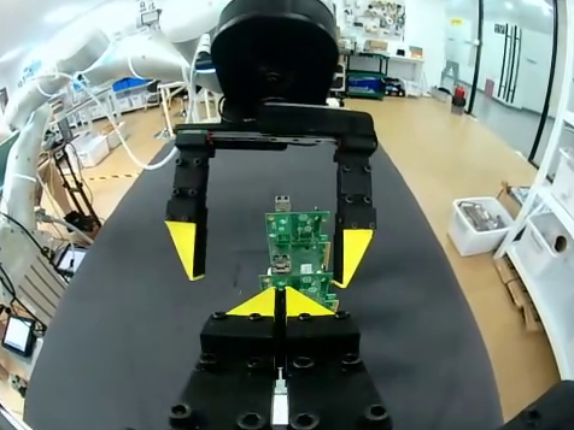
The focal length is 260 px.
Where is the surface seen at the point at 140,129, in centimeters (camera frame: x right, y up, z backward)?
(-209.5, 118.4, -305.2)

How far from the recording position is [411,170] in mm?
1939

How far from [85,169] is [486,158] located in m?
4.579

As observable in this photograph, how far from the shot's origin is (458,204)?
1297mm

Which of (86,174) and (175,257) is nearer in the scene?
(175,257)

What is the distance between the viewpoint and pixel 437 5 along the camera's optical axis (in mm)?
2713

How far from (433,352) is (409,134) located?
2.718m

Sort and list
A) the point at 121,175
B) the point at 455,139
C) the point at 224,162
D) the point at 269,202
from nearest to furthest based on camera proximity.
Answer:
the point at 269,202 → the point at 224,162 → the point at 121,175 → the point at 455,139

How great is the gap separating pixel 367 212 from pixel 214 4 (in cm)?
25.3

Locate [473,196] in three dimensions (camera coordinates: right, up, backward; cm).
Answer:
(146.7, 11.9, -162.0)

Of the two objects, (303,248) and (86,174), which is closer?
(303,248)

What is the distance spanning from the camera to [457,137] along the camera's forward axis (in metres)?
2.407

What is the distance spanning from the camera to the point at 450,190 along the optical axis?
1.698m

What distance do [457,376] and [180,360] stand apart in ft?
1.142

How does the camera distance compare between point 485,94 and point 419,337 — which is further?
point 485,94

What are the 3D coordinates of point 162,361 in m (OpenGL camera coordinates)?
(-0.163, -0.195, -0.265)

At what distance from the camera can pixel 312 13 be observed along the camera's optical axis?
90 millimetres

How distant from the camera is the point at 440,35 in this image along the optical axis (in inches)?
120.87

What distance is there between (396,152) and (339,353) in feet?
7.948

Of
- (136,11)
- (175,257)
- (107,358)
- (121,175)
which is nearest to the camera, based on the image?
(107,358)

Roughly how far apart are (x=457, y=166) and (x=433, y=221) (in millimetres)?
923

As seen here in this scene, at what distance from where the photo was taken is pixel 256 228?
0.453 m

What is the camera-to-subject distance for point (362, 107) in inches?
124.78
